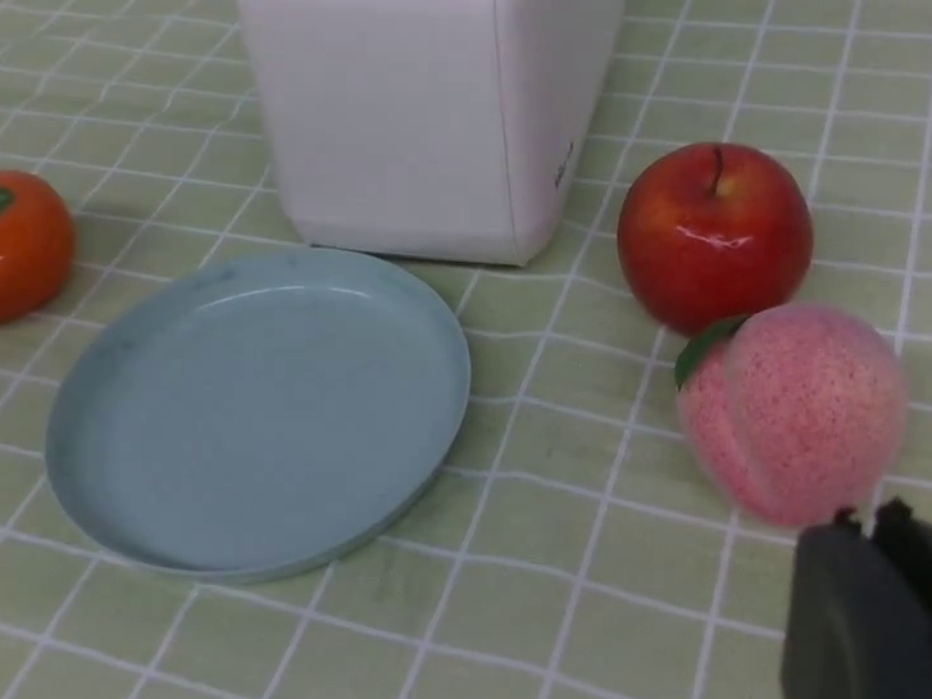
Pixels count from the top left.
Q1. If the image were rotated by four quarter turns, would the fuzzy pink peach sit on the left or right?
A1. right

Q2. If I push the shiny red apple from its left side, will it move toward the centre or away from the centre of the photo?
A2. away from the centre

